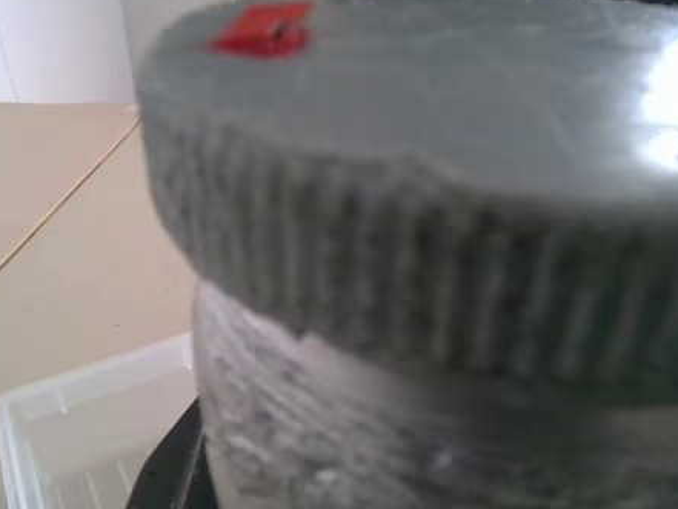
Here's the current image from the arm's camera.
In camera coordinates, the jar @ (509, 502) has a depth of 2.1in.
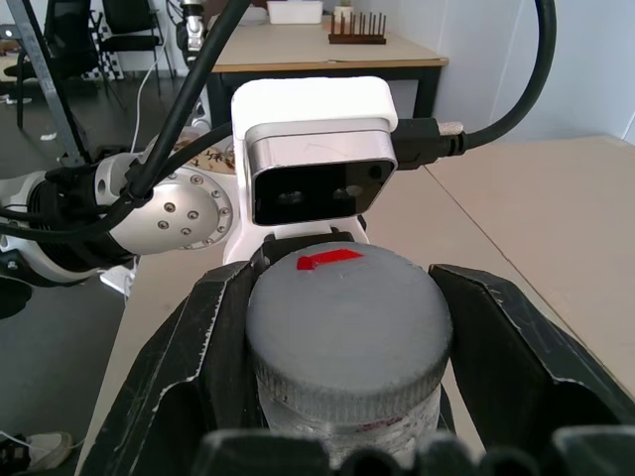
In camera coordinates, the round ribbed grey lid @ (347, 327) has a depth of 3.3in.
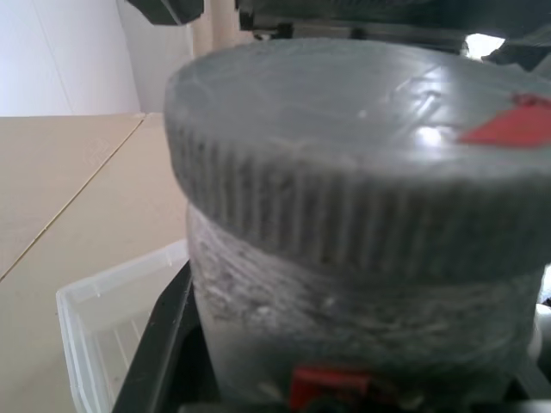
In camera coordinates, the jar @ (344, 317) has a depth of 2.2in.
